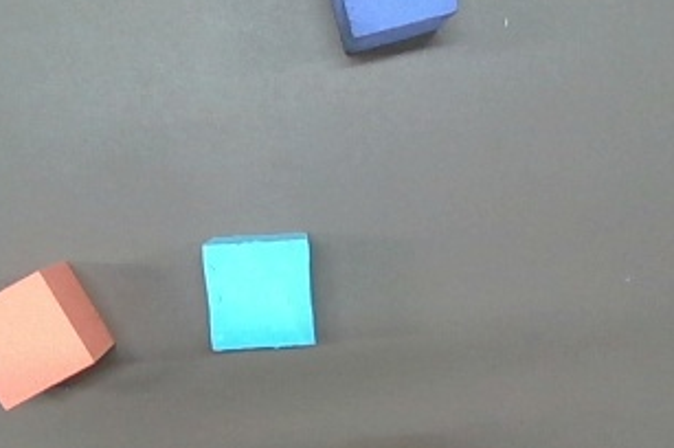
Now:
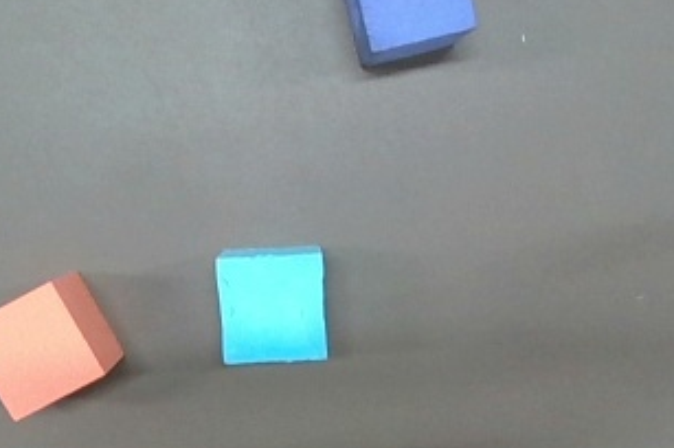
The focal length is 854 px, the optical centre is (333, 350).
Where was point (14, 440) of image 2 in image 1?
[5, 429]
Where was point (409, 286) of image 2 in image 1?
[397, 272]
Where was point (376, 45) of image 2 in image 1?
[358, 30]
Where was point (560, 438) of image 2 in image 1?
[550, 421]
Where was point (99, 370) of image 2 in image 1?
[89, 358]
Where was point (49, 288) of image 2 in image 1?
[37, 278]
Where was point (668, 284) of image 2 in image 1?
[655, 266]
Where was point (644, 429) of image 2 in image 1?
[633, 411]
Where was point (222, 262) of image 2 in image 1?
[209, 249]
